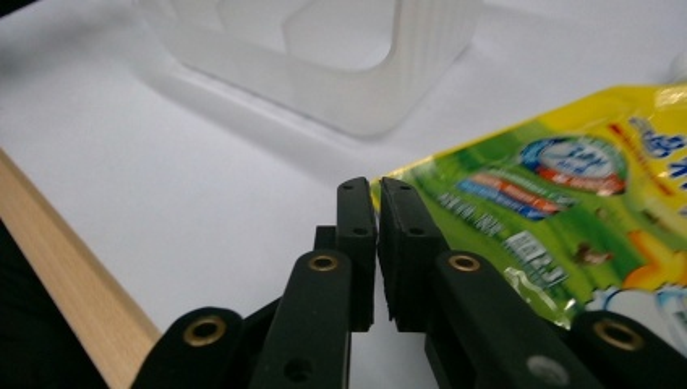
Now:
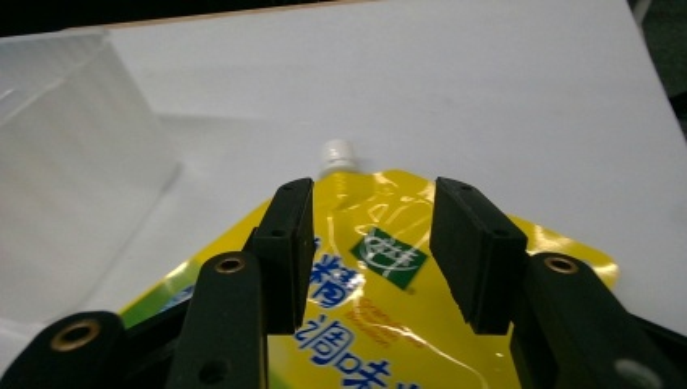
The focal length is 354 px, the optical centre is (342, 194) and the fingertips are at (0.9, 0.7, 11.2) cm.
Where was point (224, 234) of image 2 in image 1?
[539, 115]
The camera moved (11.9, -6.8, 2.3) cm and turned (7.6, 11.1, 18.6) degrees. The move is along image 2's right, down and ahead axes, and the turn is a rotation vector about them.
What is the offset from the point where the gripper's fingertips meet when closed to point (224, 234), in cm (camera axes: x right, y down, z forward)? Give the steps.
In image 1: (539, 115)
Lens distortion: small
Corrected for the turn = (539, 115) rotated by (-7.6, -11.1, -18.6) degrees = (430, 124)
Shift in x = 430 - 224 = 206 px
Pixels from centre = 430 - 342 = 88 px
Depth = (focal length × move right - pixels from centre × move ahead) / shift = (354 × 11.9 - 88 × 2.3) / 206 = (4212.6 - 202.4) / 206 = 4010.2 / 206 = 19.5 cm
Right of the camera = (x - centre x) × depth / focal length = (224 - 342) × 19.5 / 354 = -6.5 cm
Down from the camera = (y - centre y) × depth / focal length = (234 - 194) × 19.5 / 354 = 2.2 cm
From the fingertips = (right, down, depth) - fingertips = (-6.5, 2.2, 19.5) - (0.9, 0.7, 11.2) = (-7.4, 1.5, 8.3) cm
Between the fingers? no
